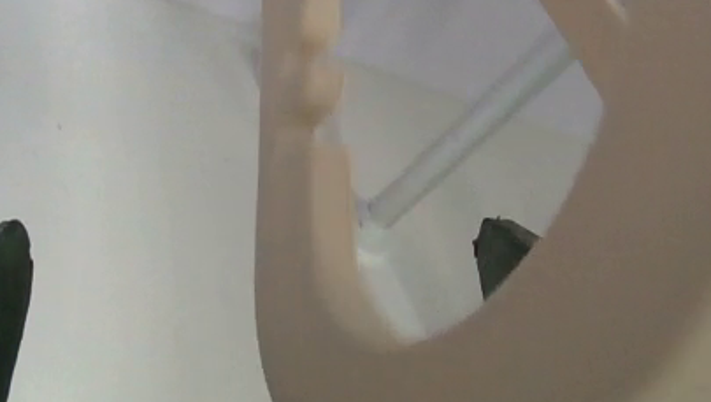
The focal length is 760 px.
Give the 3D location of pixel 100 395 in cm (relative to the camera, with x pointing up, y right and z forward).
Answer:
(-11.3, -14.8, 43.1)

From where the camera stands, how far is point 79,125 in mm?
533

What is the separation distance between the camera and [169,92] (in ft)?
2.00

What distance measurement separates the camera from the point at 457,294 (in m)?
0.67

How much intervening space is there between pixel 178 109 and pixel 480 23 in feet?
1.14

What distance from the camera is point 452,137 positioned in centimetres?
52.8

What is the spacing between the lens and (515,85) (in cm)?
49.6

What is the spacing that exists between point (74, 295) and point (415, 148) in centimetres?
40.2

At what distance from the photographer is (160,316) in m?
0.48

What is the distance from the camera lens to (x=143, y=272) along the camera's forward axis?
495 mm

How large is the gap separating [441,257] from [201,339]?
265 millimetres

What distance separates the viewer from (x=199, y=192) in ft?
1.85

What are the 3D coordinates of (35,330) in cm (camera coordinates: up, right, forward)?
(-7.7, -18.8, 42.9)

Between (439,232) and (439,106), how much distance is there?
0.623ft

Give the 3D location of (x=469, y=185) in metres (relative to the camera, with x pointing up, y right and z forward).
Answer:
(0.017, 0.112, 0.781)

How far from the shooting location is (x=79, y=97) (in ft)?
1.80

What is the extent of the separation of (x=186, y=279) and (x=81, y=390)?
0.362 ft
